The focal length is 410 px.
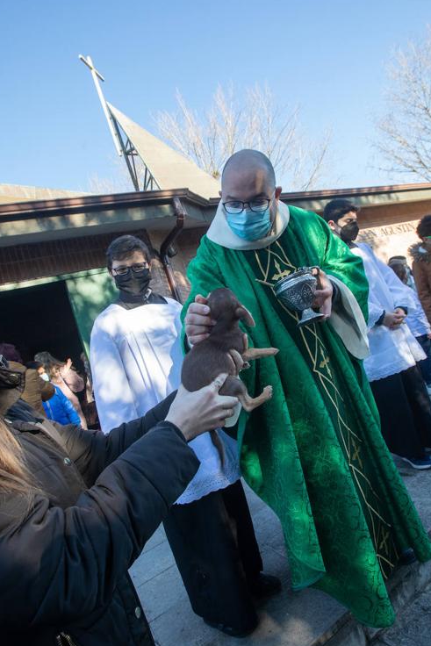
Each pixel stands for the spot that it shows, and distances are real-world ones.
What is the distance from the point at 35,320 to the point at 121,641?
40.0 feet

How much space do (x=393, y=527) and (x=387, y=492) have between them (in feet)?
0.74

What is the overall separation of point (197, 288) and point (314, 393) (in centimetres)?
87

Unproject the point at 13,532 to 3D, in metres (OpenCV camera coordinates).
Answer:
(-0.46, 0.48, 0.96)

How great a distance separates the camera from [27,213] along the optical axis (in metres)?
5.60

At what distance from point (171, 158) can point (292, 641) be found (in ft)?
38.4

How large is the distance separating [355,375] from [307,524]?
904mm

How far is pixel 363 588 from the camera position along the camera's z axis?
2057 millimetres

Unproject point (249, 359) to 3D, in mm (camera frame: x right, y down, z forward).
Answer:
(169, 176, 2009)

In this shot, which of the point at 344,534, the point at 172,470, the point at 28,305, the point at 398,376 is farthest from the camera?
the point at 28,305

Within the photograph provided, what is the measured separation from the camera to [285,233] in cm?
243

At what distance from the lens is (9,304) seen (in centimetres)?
1166

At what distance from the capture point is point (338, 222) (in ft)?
12.7

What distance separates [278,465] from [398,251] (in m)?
11.4

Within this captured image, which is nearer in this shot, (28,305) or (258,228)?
(258,228)

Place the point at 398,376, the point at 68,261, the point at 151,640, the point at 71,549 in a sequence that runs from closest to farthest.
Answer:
the point at 71,549, the point at 151,640, the point at 398,376, the point at 68,261

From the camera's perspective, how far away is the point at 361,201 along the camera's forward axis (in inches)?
402

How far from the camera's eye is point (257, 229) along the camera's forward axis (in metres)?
2.22

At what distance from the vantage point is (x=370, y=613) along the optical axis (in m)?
2.03

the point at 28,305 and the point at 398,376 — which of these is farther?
the point at 28,305

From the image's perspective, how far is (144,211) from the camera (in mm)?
6532

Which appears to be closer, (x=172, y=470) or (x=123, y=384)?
(x=172, y=470)

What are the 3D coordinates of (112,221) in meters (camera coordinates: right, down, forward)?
(-1.58, -1.57, 6.24)
